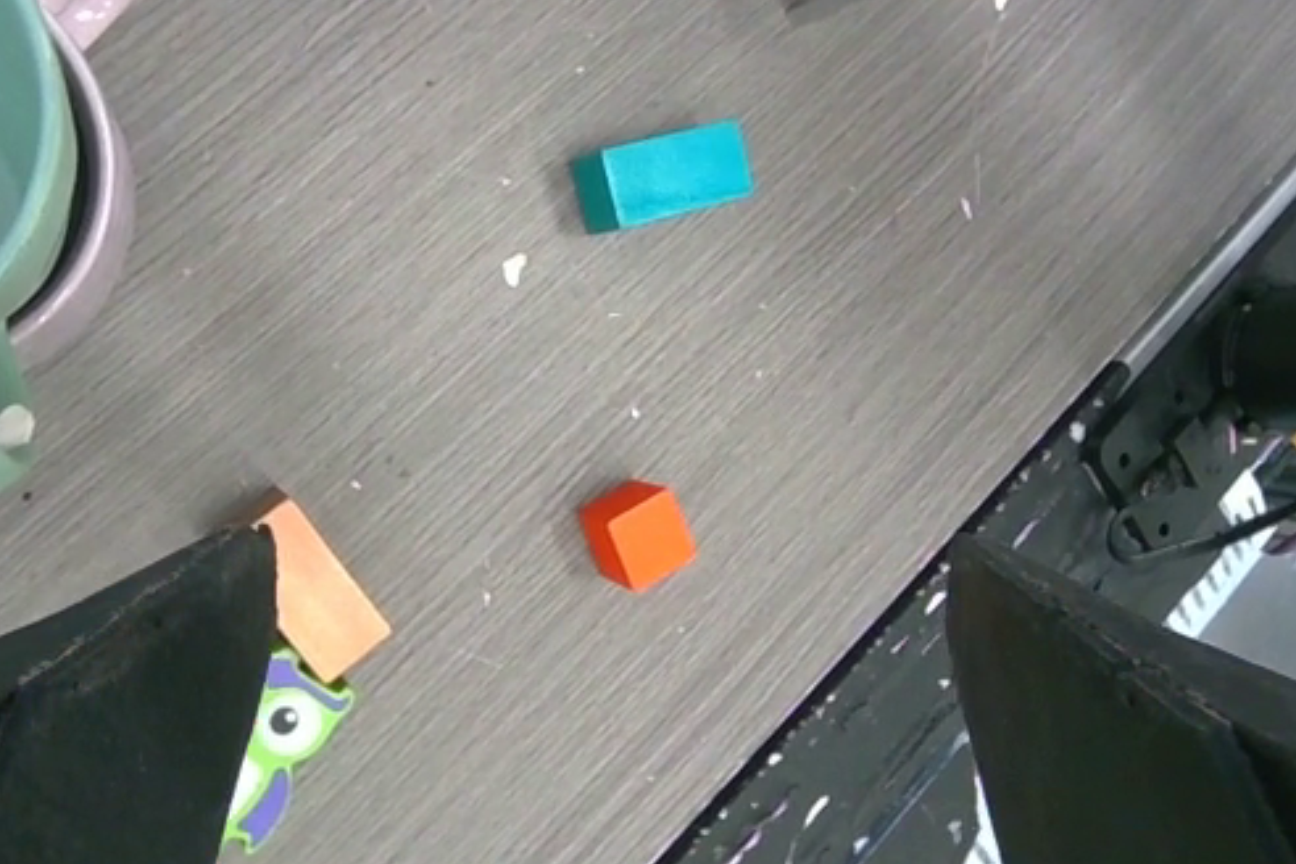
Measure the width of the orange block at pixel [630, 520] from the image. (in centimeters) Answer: 3.1cm
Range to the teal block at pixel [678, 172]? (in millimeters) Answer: 354mm
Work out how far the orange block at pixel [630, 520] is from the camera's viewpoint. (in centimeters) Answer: 35.8cm
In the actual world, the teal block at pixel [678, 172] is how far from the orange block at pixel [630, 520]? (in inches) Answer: 4.3in
